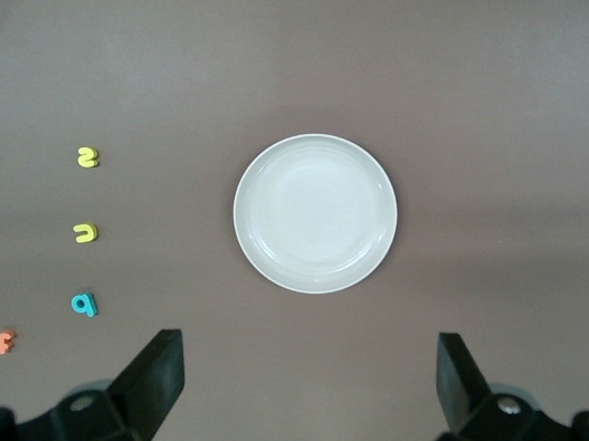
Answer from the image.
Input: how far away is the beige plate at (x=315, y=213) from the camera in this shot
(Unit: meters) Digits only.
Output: 0.543
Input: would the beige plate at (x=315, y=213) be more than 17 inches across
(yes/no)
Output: no
